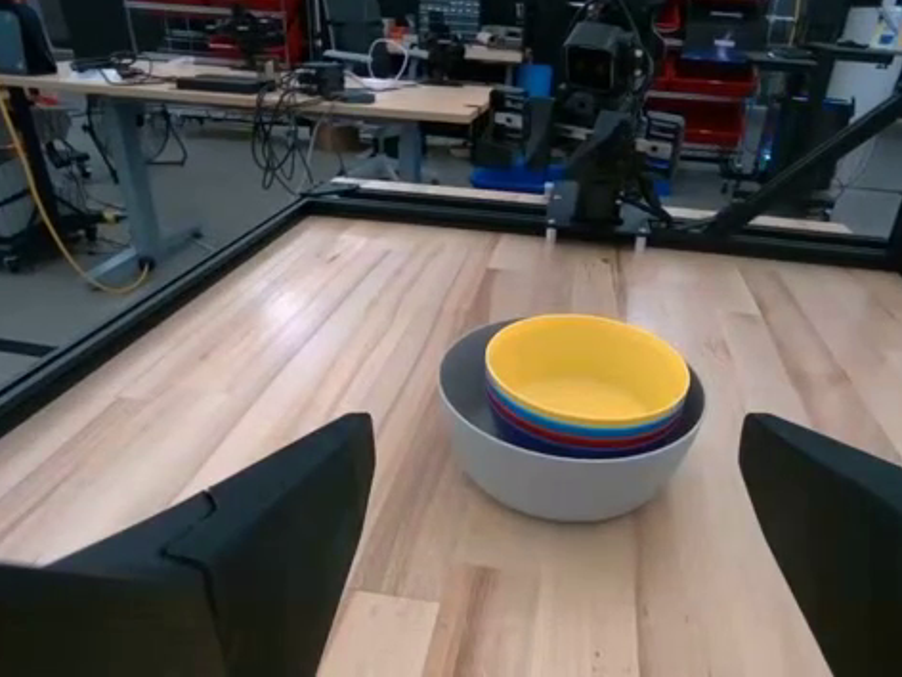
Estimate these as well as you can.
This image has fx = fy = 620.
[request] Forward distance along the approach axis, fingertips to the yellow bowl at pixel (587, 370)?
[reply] 0.284 m
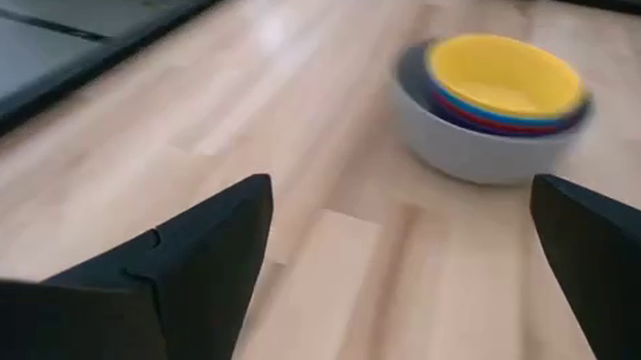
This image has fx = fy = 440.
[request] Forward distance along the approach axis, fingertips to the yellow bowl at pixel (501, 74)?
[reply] 0.281 m
